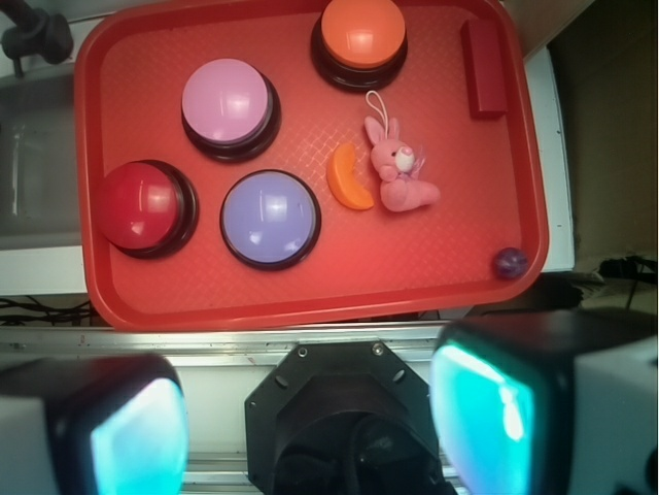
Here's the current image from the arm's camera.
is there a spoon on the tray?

no, there isn't

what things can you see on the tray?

four round buttons, pink bunny plush, orange wedge, red block, small purple ball

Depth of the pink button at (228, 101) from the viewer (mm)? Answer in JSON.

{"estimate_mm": 273}

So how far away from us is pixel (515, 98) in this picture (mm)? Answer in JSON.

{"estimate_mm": 297}

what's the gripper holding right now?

nothing, it's empty

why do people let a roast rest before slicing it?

resting helps the meat hold on to its juices so it stays moist when you cut it.

